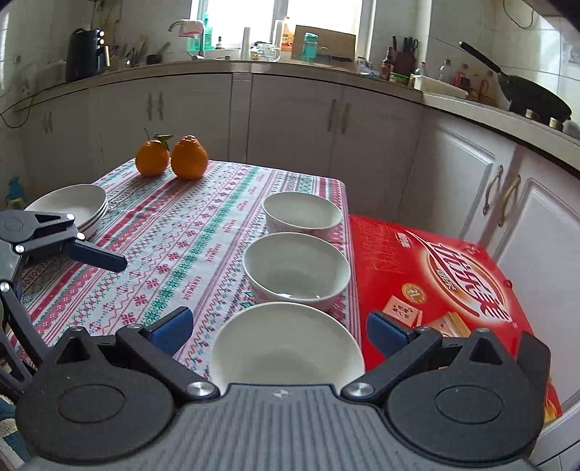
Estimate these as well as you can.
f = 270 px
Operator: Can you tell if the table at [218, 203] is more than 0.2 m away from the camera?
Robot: yes
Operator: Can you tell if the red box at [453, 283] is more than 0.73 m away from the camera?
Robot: no
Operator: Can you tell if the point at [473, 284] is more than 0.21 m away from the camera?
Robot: yes
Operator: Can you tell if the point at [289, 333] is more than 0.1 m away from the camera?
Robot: yes
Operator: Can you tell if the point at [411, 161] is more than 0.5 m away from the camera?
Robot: yes
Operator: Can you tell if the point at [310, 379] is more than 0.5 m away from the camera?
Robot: no
